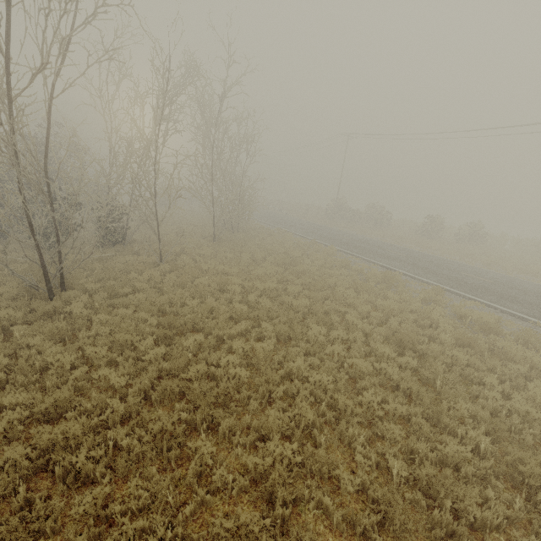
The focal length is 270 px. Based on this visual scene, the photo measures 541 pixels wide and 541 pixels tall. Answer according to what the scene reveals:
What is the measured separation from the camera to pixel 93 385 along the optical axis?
251 inches

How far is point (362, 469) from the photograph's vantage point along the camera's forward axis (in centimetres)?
489

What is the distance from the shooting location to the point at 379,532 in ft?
13.4

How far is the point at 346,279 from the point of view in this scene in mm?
14469

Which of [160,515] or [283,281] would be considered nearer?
[160,515]

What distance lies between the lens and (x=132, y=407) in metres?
5.53

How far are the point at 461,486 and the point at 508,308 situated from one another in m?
11.0

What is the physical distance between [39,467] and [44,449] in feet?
0.88

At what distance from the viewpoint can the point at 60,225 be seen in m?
14.6

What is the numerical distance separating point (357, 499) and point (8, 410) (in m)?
6.73

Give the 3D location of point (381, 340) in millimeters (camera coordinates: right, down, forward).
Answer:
(3583, 2248, 8719)

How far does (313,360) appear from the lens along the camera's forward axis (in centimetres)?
751

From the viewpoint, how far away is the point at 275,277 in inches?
504

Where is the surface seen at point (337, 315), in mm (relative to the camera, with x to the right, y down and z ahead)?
(2696, 1814, 10852)

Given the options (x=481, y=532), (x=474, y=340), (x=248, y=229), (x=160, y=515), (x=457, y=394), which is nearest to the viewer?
(x=160, y=515)

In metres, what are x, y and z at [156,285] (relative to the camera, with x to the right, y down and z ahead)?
(-4.93, 0.64, 11.73)

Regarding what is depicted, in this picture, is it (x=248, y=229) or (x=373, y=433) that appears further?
(x=248, y=229)

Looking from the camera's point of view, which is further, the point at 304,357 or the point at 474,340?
the point at 474,340

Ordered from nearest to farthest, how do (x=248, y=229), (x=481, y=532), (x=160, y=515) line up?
1. (x=160, y=515)
2. (x=481, y=532)
3. (x=248, y=229)

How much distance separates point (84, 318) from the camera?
28.2 ft

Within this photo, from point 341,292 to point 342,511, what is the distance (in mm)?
8932

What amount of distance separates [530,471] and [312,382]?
4.00 meters

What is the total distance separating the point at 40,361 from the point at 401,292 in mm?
13828
